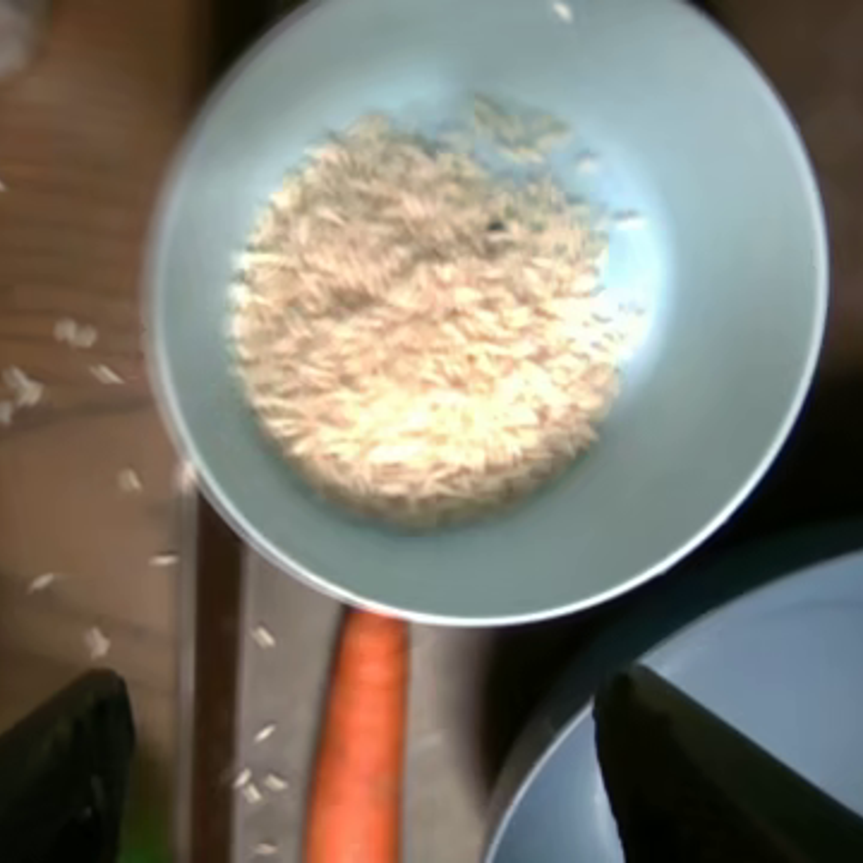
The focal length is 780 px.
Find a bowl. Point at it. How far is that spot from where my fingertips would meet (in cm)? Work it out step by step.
Where the fingertips would meet: at (357, 707), depth ≈ 9.5 cm
Bowl: at (629, 68), depth ≈ 13.9 cm
Forward = object depth − fingertip depth = 13.9 − 9.5 = 4.4 cm
Right of the fingertips ≈ 4.8 cm
Down from the fingertips ≈ -9.9 cm
Total distance = √(forward² + right² + down²) = √(4.4² + 4.8² + (-9.9)²) = 11.8 cm
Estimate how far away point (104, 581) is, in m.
0.209
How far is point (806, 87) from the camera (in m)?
0.168
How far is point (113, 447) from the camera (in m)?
0.198
